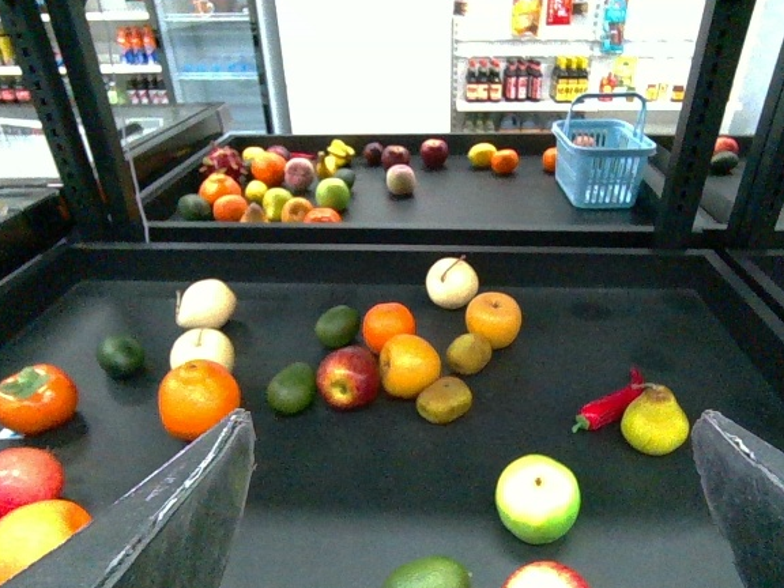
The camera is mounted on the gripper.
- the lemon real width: 2.7 inches.
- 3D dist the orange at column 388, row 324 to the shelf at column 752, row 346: 21.2 inches.
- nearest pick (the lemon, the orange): The lemon.
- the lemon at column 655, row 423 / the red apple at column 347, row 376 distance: 14.5 inches.
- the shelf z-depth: 31.4 inches.
